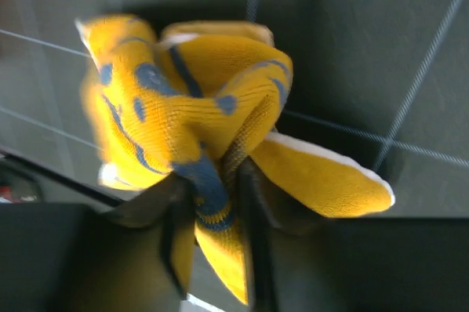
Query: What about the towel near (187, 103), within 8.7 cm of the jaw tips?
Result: yep
